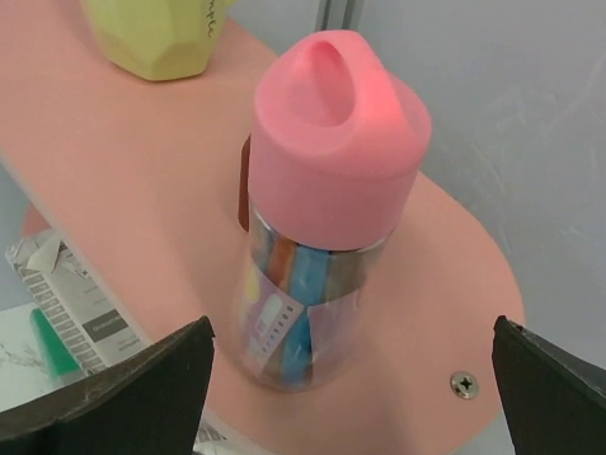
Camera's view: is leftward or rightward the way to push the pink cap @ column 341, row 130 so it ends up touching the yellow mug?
leftward
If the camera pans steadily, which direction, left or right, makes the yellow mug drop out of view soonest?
right
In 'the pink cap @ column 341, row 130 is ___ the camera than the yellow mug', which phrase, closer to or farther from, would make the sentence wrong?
farther from
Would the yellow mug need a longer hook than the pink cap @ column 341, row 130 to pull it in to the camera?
yes
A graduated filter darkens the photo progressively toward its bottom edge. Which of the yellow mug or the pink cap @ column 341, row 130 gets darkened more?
the pink cap
